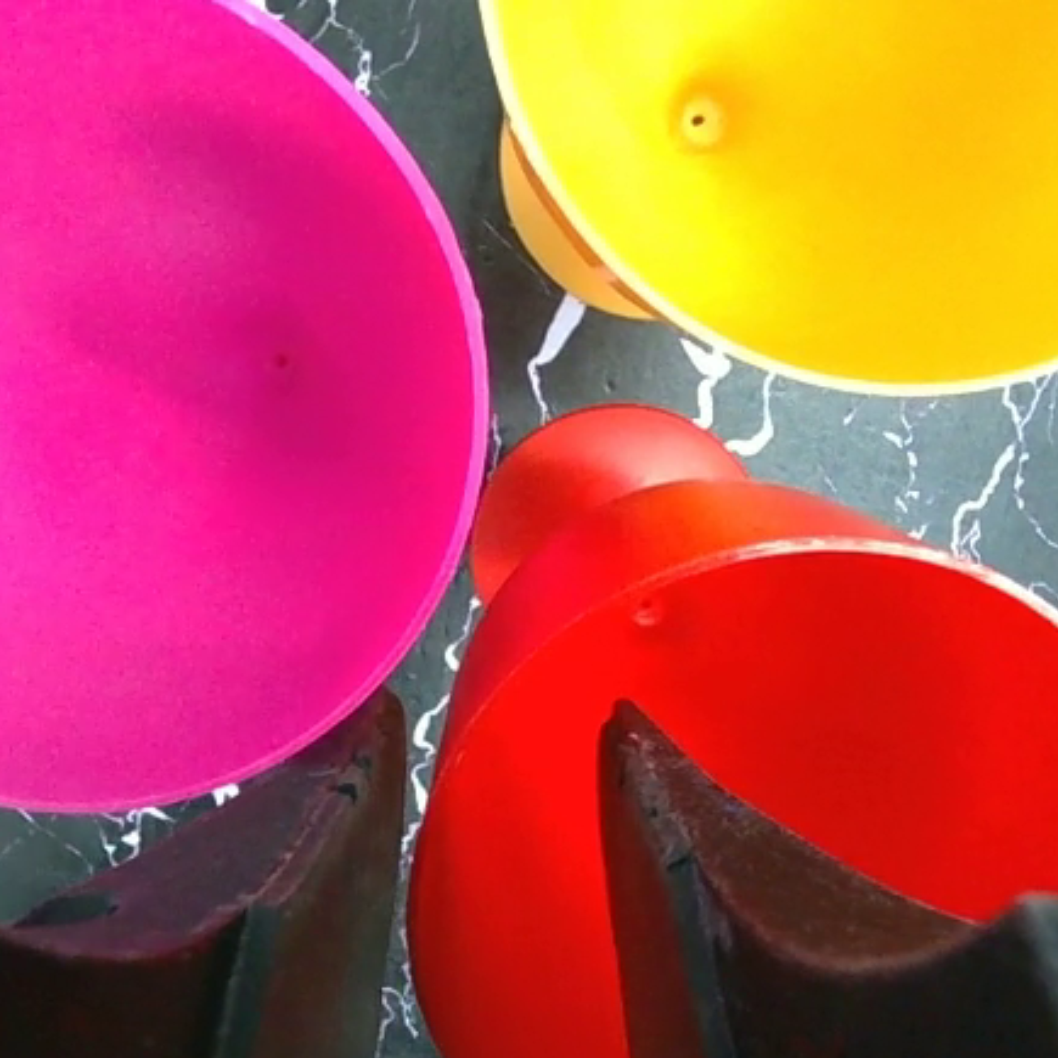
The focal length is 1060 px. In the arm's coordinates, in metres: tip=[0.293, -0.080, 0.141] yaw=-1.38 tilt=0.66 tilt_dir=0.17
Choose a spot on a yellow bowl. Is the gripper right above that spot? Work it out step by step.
Yellow bowl: pixel (908, 193)
Spot straight below the gripper: (496, 559)
Error right in the picture ≈ 0.060 m
Error up in the picture ≈ 0.074 m
Picture right, in the arm's axes = (cos(yaw), sin(yaw)) = (cos(-1.38), sin(-1.38)) = (0.190, -0.982)
Picture up, in the arm's axes = (-sin(yaw), cos(yaw)) = (0.982, 0.190)
Move = error right * picture right + error up * picture up = 0.060 * (0.190, -0.982) + 0.074 * (0.982, 0.190) = (0.084, -0.045) m
Goal = tip + move = (0.293, -0.080) + (0.084, -0.045) = (0.377, -0.125) m
Length of the move = sqrt(0.084^2 + (-0.045)^2) = 0.095 m
Lined up (within 0.02 m)? 0.095 >= 0.02, so no
